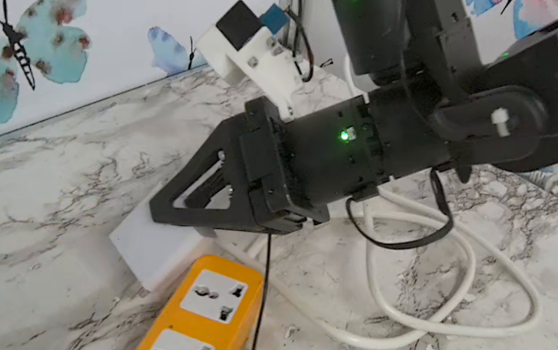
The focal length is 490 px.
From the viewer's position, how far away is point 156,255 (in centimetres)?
32.7

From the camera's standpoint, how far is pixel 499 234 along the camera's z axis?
465 millimetres

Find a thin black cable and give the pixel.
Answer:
(253, 346)

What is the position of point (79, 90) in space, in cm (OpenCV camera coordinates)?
(-20.1, -8.1, 55.3)

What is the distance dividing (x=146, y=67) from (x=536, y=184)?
0.488 meters

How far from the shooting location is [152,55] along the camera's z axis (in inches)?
23.74

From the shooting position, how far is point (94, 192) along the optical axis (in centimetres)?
44.1

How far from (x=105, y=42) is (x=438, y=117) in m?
0.416

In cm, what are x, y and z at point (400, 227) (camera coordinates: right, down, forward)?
(11.8, 4.8, 45.3)

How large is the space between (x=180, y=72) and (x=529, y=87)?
48.6cm

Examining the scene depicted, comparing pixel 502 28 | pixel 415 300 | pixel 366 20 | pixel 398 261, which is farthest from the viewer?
pixel 502 28

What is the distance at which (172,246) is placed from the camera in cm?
32.6

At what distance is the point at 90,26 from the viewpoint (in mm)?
530

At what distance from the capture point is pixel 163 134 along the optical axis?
0.519 m

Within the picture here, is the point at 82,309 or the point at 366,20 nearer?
the point at 366,20

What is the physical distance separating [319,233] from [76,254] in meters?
0.189

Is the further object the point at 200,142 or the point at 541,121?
the point at 200,142

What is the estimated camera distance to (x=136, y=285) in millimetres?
373
